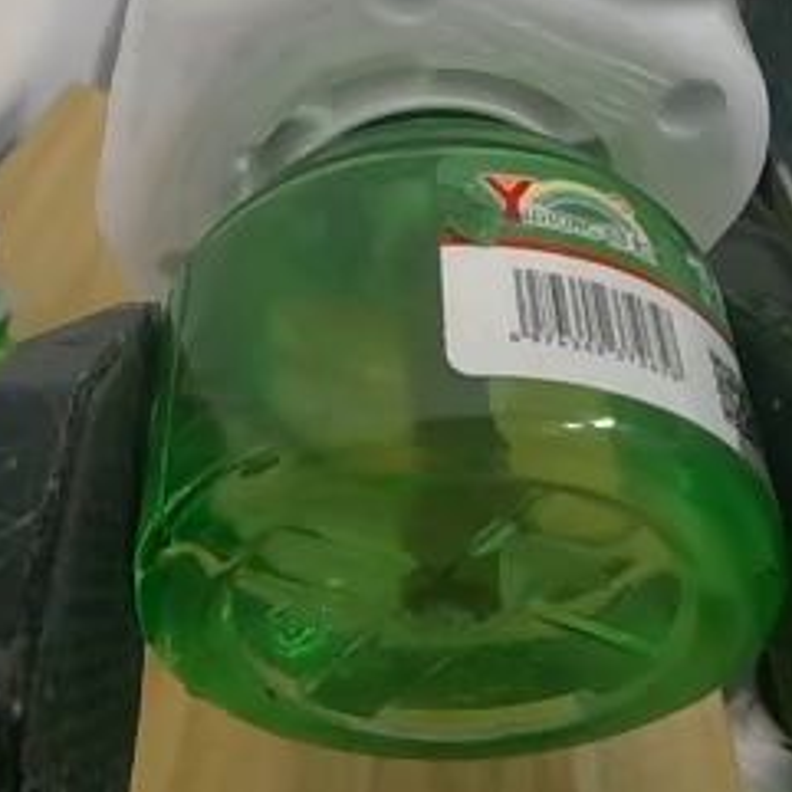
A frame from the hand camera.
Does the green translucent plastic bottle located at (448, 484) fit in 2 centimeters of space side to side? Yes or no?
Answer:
No
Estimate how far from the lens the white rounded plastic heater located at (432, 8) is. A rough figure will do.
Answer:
9 centimeters
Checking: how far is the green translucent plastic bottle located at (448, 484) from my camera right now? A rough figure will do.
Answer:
7 centimeters
